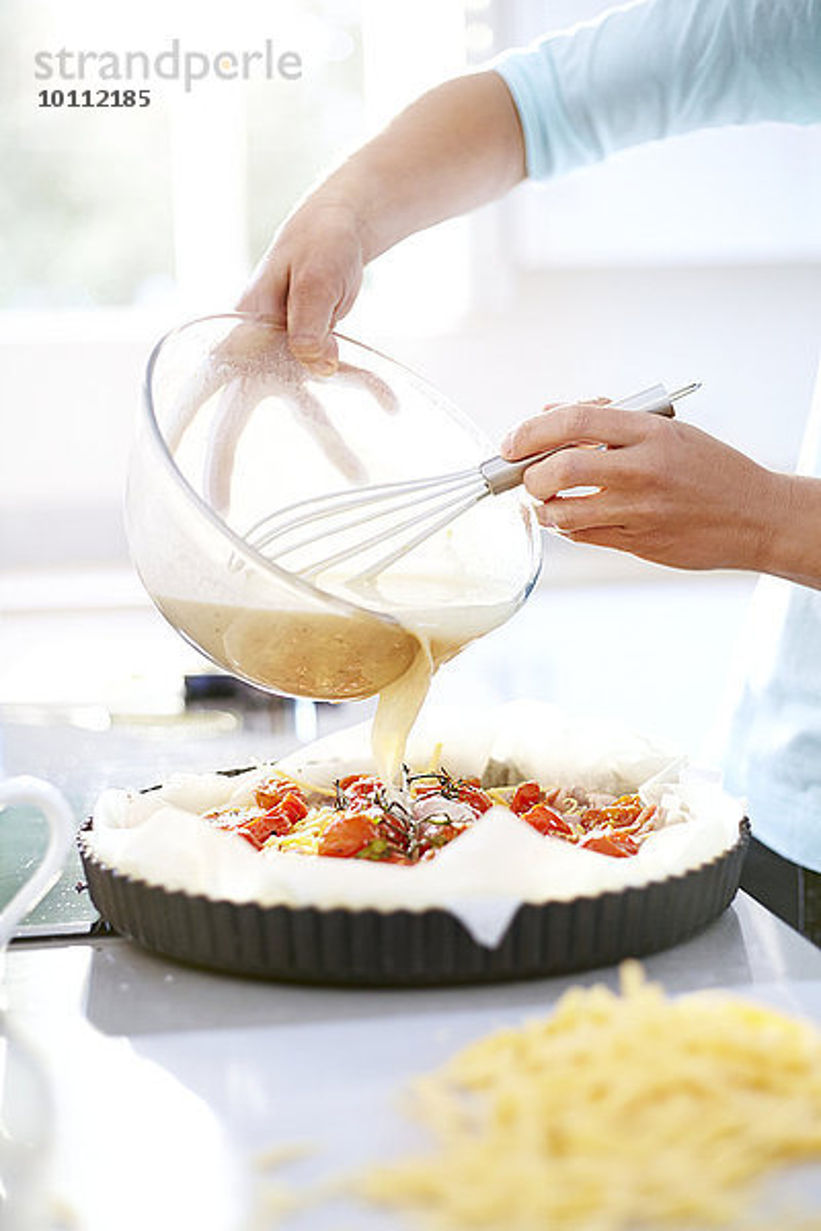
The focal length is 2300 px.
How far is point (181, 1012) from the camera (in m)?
0.869
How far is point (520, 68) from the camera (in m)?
1.312
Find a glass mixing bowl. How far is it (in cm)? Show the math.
Location: (286, 458)
Edges: (146, 392), (479, 634)
Apparent span = √((479 − 146)² + (634 − 392)²) = 412 px
Real span ≈ 19.1 cm
Depth = focal length × real span ÷ apparent span = 2300 × 19.1 ÷ 412 = 106.6 cm
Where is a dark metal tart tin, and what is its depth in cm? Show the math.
Location: (411, 932)
Edges: (122, 932), (725, 907)
Apparent span = √((725 − 122)² + (932 − 907)²) = 604 px
Real span ≈ 22.9 cm
Depth = focal length × real span ÷ apparent span = 2300 × 22.9 ÷ 604 = 87.2 cm
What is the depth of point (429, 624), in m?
1.000
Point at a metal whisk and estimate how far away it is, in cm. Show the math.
Location: (401, 509)
Edges: (265, 554), (696, 386)
Apparent span = √((696 − 265)² + (554 − 386)²) = 463 px
Real span ≈ 21.2 cm
Depth = focal length × real span ÷ apparent span = 2300 × 21.2 ÷ 463 = 105.3 cm
